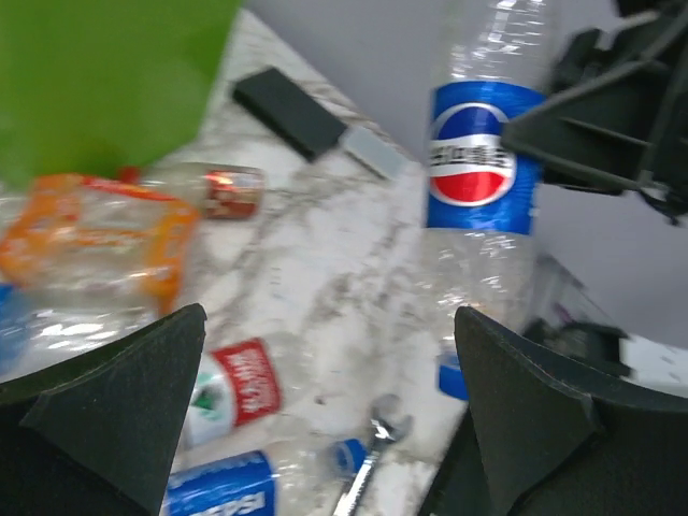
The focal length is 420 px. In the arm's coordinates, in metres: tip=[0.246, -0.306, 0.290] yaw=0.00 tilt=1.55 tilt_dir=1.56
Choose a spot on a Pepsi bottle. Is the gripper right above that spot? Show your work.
Pepsi bottle: pixel (496, 63)
Where the gripper would land: (204, 460)
Error right in the image ≈ 0.066 m
Error up in the image ≈ 0.139 m
Image right, in the arm's axes = (cos(yaw), sin(yaw)) = (cos(0.00), sin(0.00)) = (1.000, 0.000)
Image up, in the arm's axes = (-sin(yaw), cos(yaw)) = (0.000, 1.000)
Move = error right × image right + error up × image up = 0.066 × (1.000, 0.000) + 0.139 × (0.000, 1.000) = (0.066, 0.139) m
New position = tip + move = (0.246, -0.306) + (0.066, 0.139) = (0.312, -0.167) m
Distance to move = √(0.066² + 0.139²) = 0.154 m
Lined up (within 0.02 m)? 0.154 ≥ 0.02, so no
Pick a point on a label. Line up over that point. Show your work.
Label: pixel (481, 188)
Where the gripper would land: (204, 460)
Error right in the image ≈ 0.075 m
Error up in the image ≈ 0.086 m
Image right, in the arm's axes = (cos(yaw), sin(yaw)) = (cos(0.00), sin(0.00)) = (1.000, 0.000)
Image up, in the arm's axes = (-sin(yaw), cos(yaw)) = (0.000, 1.000)
Move = error right × image right + error up × image up = 0.075 × (1.000, 0.000) + 0.086 × (0.000, 1.000) = (0.075, 0.086) m
New position = tip + move = (0.246, -0.306) + (0.075, 0.086) = (0.321, -0.220) m
Distance to move = √(0.075² + 0.086²) = 0.114 m
Lined up to begin with (within 0.02 m)? 0.114 ≥ 0.02, so no
